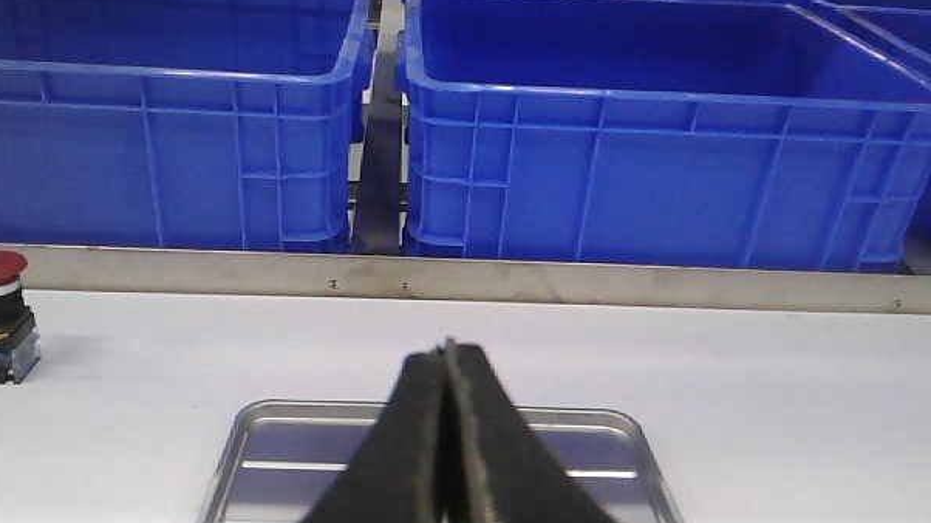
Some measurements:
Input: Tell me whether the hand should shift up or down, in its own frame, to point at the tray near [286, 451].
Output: down
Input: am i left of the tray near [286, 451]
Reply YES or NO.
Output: NO
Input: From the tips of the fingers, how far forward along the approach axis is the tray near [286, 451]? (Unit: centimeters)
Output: 25.2
